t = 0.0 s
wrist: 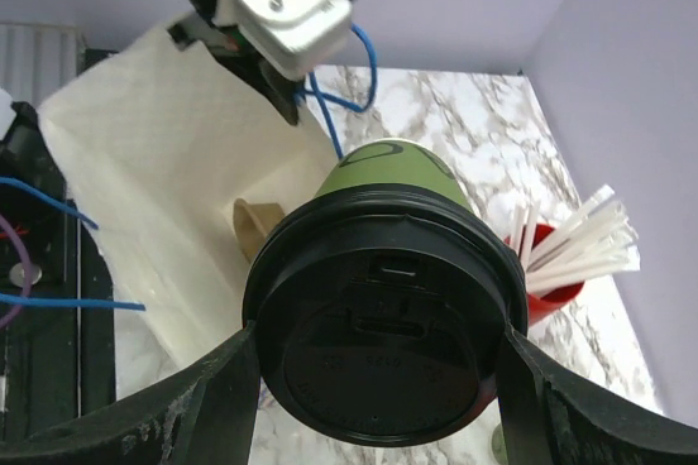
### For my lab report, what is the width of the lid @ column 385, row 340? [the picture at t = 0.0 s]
The lid @ column 385, row 340: about 8.3 cm.

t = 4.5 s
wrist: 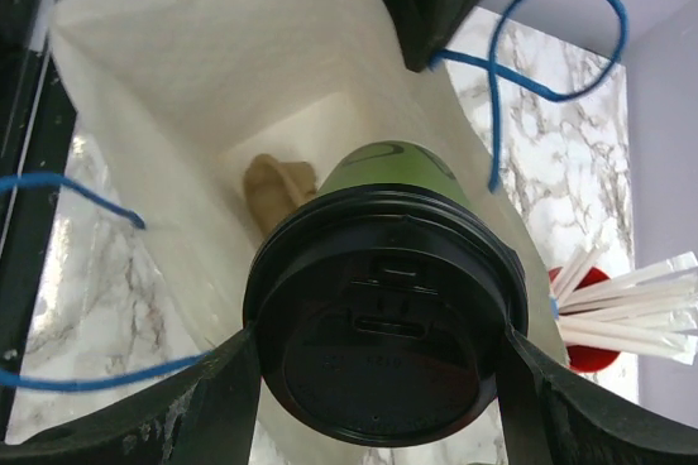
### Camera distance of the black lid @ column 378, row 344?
Its depth is about 14.0 cm.

